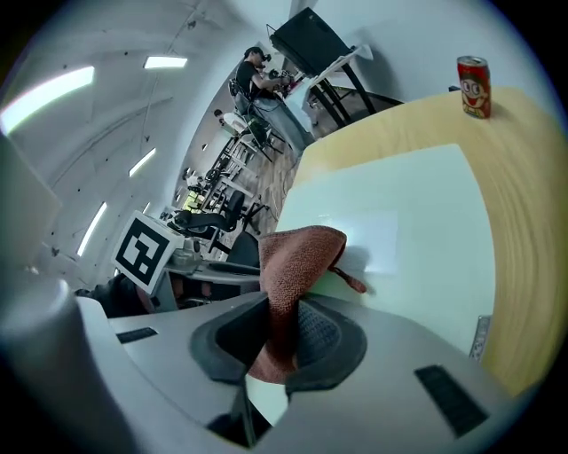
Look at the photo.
**Looking at this photo, would you say pixel (362, 173) is nearer to the camera than the brown terry cloth at (297, 257)? Return JSON.**
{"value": false}

**Please identify which of pixel (198, 330) and pixel (228, 241) is nearest the camera. Return JSON.**
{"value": "pixel (198, 330)"}

**pixel (367, 230) or pixel (240, 305) nearer to camera
Return JSON.**
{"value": "pixel (240, 305)"}

**Give me the range from the camera to pixel (302, 254). In mm, please. Return JSON.**
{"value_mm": 100}

**quick q: pixel (188, 218) under 3000 millimetres from the cam? Return JSON.**
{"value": true}

